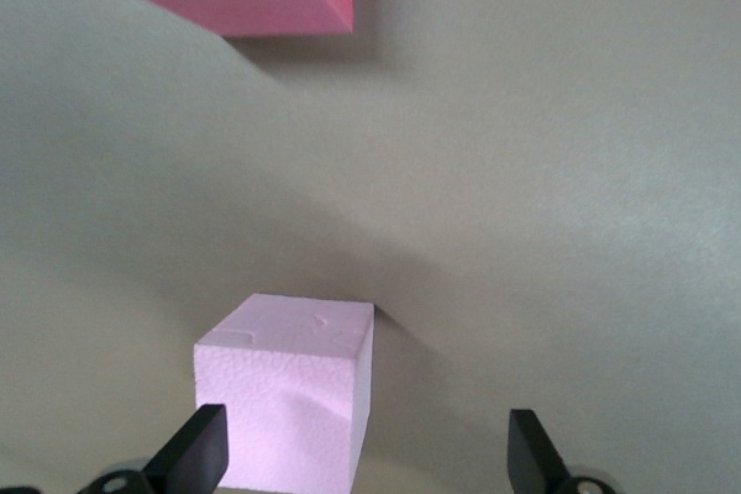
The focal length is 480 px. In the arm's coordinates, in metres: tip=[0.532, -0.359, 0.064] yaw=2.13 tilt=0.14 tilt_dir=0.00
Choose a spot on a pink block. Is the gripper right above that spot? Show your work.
Pink block: at (284, 361)
Going straight down, the gripper lands at: (388, 348)
Offset right in the image ≈ -0.030 m
Offset up in the image ≈ 0.021 m (measured parallel to the ground, though from here the point appears below the landing spot)
Image right, in the arm's axes = (cos(yaw), sin(yaw)) = (cos(2.13), sin(2.13)) = (-0.531, 0.848)
Image up, in the arm's axes = (-sin(yaw), cos(yaw)) = (-0.848, -0.531)
Move = offset right × image right + offset up × image up = -0.030 × (-0.531, 0.848) + 0.021 × (-0.848, -0.531) = (-0.002, -0.037) m
Goal = tip + move = (0.532, -0.359) + (-0.002, -0.037) = (0.530, -0.396) m
Length of the move = √((-0.002)² + (-0.037)²) = 0.037 m
Lined up (within 0.02 m)? 0.037 ≥ 0.02, so no
